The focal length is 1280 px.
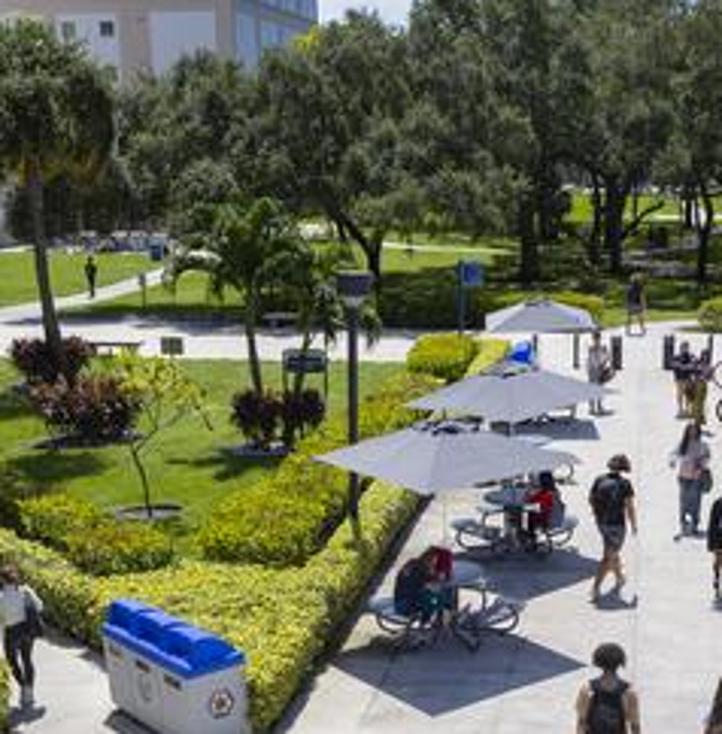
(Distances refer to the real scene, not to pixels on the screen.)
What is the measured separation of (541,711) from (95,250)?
54.8 meters

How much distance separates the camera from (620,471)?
15.3 m

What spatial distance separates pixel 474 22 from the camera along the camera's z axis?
48.1m

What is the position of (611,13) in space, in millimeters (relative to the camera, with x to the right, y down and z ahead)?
(10562, -14674, 55165)

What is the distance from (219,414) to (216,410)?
0.36m

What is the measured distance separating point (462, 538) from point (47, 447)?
10.2 metres

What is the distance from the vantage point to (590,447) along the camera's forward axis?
23.6 meters

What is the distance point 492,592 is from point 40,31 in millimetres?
19812

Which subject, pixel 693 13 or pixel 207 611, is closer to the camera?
pixel 207 611

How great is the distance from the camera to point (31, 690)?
503 inches

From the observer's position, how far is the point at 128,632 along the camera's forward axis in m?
12.1

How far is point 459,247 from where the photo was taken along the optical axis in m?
68.5

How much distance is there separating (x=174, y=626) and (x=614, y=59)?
41.1 meters

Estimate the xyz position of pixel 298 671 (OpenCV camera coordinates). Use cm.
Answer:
(-62, 302, 1244)

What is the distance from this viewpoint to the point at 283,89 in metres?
42.6

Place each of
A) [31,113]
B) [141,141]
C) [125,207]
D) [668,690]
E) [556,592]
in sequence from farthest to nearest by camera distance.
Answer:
[125,207]
[141,141]
[31,113]
[556,592]
[668,690]

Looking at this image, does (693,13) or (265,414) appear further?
(693,13)

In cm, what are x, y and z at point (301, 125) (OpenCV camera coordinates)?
(-186, -767, 4255)

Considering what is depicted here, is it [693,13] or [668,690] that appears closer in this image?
[668,690]

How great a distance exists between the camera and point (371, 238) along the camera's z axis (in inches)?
1816

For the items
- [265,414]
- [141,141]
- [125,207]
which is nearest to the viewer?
[265,414]

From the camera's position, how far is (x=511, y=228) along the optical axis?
45.8 m

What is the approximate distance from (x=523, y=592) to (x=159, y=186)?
31.8 meters
